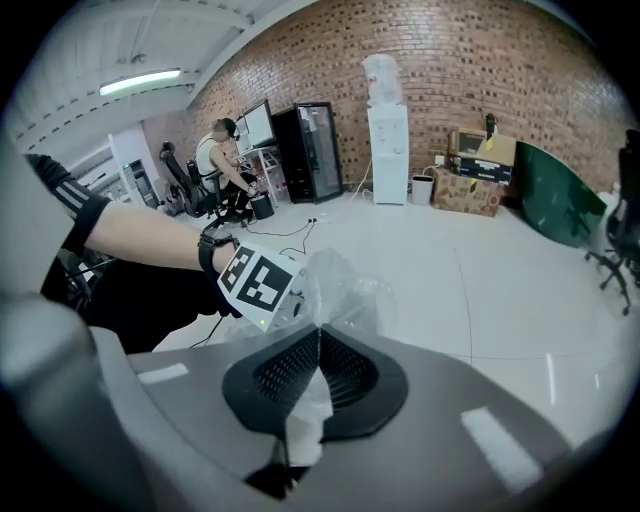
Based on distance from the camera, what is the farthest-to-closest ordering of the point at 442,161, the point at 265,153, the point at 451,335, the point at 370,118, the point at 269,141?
1. the point at 265,153
2. the point at 269,141
3. the point at 442,161
4. the point at 370,118
5. the point at 451,335

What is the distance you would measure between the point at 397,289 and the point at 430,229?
0.605 meters

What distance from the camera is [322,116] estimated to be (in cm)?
122.9

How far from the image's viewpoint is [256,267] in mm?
150

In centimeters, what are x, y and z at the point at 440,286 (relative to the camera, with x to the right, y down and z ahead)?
(55.0, 16.4, 57.7)

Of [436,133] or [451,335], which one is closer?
[451,335]

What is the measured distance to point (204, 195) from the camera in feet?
4.060

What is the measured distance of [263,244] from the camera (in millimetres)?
1174

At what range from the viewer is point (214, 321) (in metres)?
0.655

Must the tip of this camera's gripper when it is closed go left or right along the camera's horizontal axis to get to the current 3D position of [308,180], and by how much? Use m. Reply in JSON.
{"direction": "left", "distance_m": 0.126}

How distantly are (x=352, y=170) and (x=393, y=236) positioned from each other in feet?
3.741

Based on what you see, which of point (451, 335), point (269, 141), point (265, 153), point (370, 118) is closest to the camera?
point (451, 335)

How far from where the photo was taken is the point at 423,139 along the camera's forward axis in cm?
111.5

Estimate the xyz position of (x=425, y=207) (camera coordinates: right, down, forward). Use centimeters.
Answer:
(94.6, -39.2, 117.4)

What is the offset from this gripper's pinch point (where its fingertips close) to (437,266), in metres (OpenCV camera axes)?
(0.613, 0.028, 0.560)

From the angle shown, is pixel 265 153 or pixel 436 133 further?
pixel 265 153

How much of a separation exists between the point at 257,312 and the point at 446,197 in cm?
152.5

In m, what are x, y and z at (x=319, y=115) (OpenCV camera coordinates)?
(-0.011, -1.360, 1.212)

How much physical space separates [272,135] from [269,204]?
0.761m

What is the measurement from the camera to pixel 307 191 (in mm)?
1686

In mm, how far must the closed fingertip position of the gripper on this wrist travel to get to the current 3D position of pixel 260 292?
75

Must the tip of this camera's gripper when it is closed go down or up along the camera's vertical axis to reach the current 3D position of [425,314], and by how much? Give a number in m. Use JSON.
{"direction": "down", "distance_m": 0.200}

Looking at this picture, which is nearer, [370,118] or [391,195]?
[370,118]

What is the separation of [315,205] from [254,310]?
1599mm

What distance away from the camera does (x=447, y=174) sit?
37.20 inches

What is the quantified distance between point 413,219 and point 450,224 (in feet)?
0.943

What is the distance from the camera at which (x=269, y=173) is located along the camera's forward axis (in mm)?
1744
